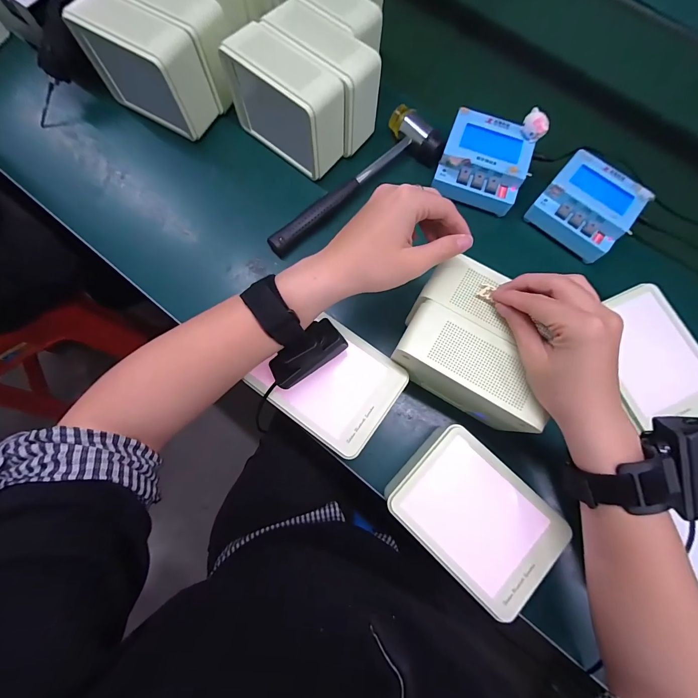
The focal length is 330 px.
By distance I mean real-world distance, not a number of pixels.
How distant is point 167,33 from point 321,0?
0.173 metres

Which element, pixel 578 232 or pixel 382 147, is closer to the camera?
pixel 578 232

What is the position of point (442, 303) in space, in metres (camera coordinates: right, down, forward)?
(0.082, -0.040, 0.292)

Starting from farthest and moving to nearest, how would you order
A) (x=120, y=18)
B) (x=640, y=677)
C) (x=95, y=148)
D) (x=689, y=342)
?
(x=95, y=148)
(x=120, y=18)
(x=689, y=342)
(x=640, y=677)

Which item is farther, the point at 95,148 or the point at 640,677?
the point at 95,148

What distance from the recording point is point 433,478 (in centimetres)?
30.7

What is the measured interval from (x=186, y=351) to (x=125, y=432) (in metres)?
0.073

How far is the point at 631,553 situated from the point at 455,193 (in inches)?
15.29

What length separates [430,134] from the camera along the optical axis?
420 mm

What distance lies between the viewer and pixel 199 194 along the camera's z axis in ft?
1.627

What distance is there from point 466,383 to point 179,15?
1.629ft

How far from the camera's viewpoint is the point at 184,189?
48.3 cm

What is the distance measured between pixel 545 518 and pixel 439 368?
16.6 centimetres

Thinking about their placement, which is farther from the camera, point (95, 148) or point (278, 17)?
point (95, 148)

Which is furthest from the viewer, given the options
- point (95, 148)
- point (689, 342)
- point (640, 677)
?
point (95, 148)

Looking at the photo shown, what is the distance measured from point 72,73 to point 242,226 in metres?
0.285

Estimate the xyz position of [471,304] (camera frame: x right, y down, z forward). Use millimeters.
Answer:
(107, -39, 290)

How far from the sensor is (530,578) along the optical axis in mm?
286

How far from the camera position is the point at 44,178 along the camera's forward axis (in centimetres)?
43.4

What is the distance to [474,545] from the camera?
0.975 feet

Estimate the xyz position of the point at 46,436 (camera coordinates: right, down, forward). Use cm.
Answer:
(-19.0, 5.5, 20.8)

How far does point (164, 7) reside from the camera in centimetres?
36.7

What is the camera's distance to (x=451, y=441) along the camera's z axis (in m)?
0.311
